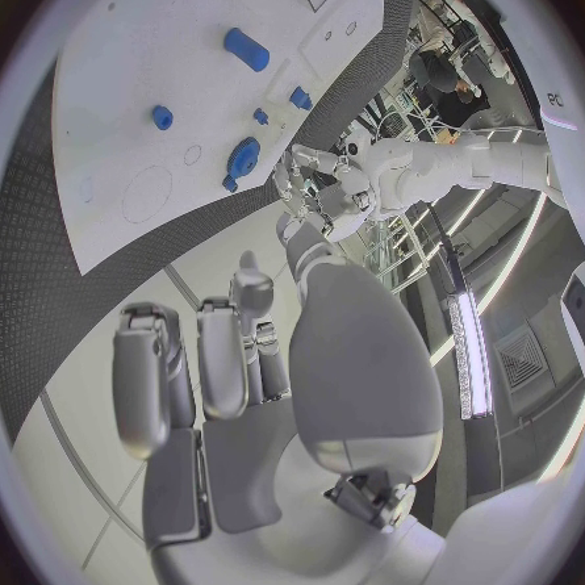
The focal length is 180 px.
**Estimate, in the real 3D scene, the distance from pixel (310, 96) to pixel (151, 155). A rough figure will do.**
27 centimeters.

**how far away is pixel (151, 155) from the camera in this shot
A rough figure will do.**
12 centimeters.

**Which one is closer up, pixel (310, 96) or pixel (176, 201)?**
Pixel (176, 201).

